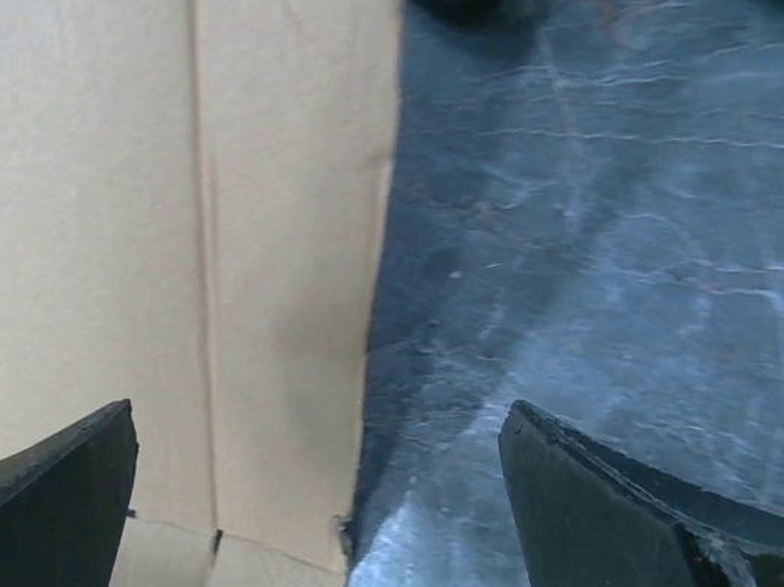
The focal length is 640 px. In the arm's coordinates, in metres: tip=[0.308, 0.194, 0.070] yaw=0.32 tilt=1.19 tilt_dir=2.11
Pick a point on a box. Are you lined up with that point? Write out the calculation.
Box: at (112, 140)
Where the gripper would land if lowered vertically: (411, 437)
Offset right in the picture ≈ -0.042 m
Offset up in the picture ≈ 0.069 m
Picture right, in the arm's axes = (cos(yaw), sin(yaw)) = (cos(0.32), sin(0.32)) = (0.949, 0.315)
Picture up, in the arm's axes = (-sin(yaw), cos(yaw)) = (-0.315, 0.949)
Move = offset right × picture right + offset up × picture up = -0.042 × (0.949, 0.315) + 0.069 × (-0.315, 0.949) = (-0.062, 0.052) m
Target = tip + move = (0.308, 0.194) + (-0.062, 0.052) = (0.246, 0.246) m
Length of the move = √((-0.062)² + 0.052²) = 0.081 m
Lined up (within 0.02 m)? 0.081 ≥ 0.02, so no
